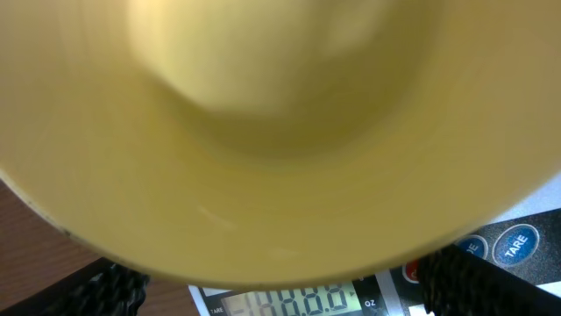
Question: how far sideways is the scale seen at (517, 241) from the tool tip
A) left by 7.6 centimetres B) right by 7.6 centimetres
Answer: B) right by 7.6 centimetres

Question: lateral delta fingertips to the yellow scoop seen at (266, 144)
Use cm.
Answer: left by 0.4 centimetres

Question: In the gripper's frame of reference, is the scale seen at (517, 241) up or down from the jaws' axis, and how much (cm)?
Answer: up by 0.9 centimetres

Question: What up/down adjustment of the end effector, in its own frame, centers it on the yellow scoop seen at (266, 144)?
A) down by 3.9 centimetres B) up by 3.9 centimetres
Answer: B) up by 3.9 centimetres

